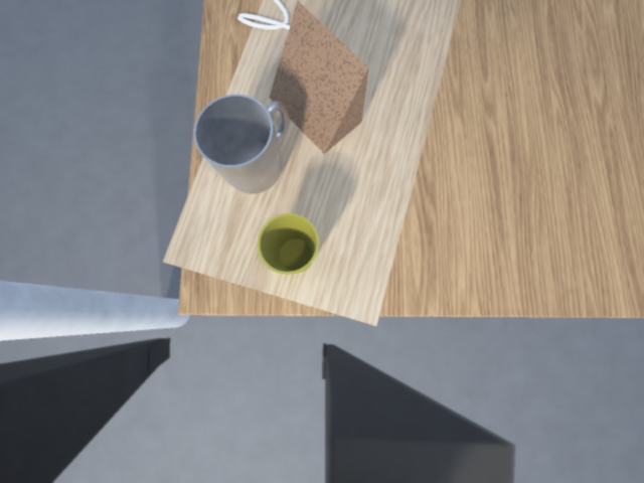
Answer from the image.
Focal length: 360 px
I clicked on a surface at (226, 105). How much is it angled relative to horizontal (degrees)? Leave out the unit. 90
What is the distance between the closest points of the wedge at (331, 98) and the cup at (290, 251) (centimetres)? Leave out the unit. 11.7
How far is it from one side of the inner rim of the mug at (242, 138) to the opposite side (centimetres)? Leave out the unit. 8.1
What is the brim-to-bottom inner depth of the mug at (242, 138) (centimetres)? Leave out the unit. 9.7
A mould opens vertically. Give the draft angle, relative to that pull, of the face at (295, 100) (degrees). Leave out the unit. 31
